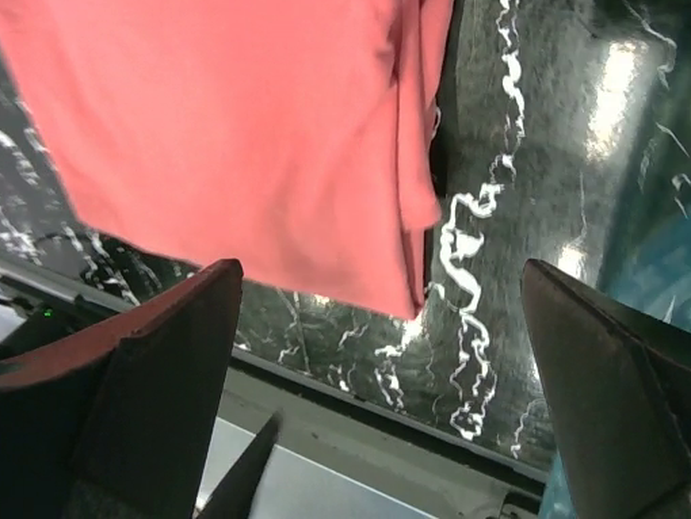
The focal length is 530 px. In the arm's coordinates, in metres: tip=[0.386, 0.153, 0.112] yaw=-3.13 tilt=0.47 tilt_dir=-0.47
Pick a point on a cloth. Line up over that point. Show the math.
Cloth: at (222, 37)
Going straight down, the gripper lands at: (486, 101)
Offset right in the picture ≈ -0.112 m
Offset up in the picture ≈ 0.023 m
Picture right, in the arm's axes = (cos(yaw), sin(yaw)) = (cos(-3.13), sin(-3.13)) = (-1.000, -0.012)
Picture up, in the arm's axes = (-sin(yaw), cos(yaw)) = (0.012, -1.000)
Move = offset right * picture right + offset up * picture up = -0.112 * (-1.000, -0.012) + 0.023 * (0.012, -1.000) = (0.112, -0.022) m
New position = tip + move = (0.386, 0.153) + (0.112, -0.022) = (0.498, 0.131) m
Length of the move = sqrt(0.112^2 + (-0.022)^2) = 0.114 m
Lined up to begin with (within 0.02 m)? 0.114 >= 0.02, so no
